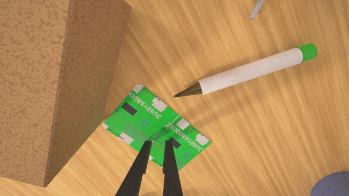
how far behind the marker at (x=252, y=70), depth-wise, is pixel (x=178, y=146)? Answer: approx. 1.4 in
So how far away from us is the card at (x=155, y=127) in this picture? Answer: approx. 5.5 in
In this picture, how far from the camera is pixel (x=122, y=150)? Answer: approx. 5.8 in
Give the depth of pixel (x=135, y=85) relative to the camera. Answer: approx. 5.0 in
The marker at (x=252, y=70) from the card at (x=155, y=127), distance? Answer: approx. 3.5 in
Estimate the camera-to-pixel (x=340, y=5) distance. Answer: approx. 4.2 in
